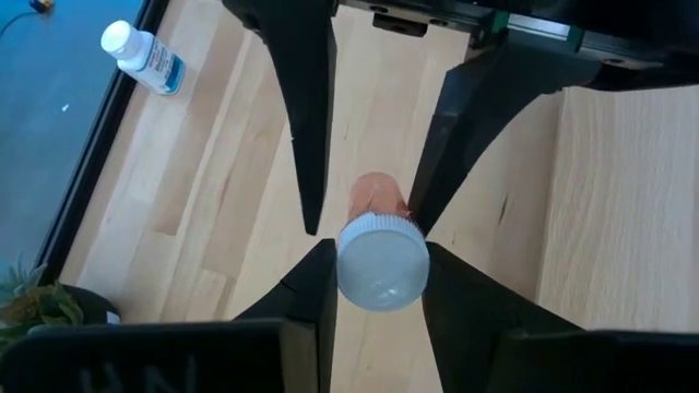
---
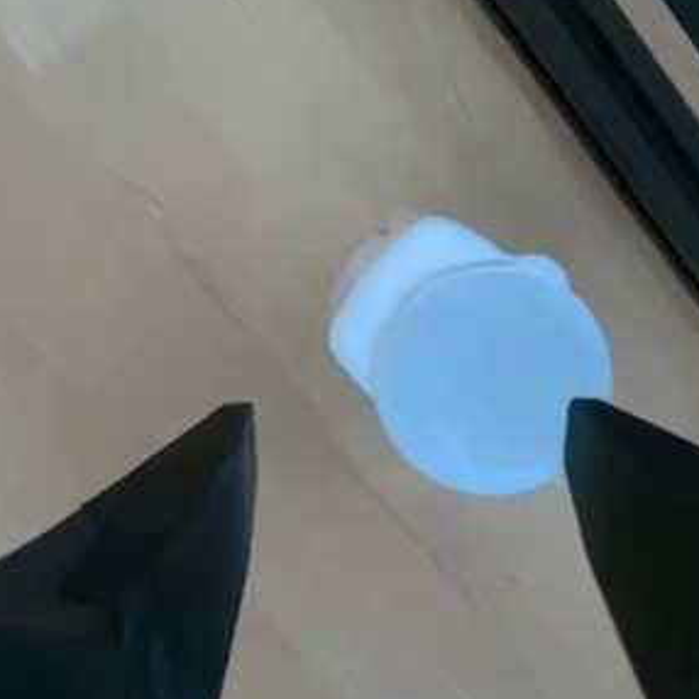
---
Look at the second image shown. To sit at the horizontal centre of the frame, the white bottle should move left.
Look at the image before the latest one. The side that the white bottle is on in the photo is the left.
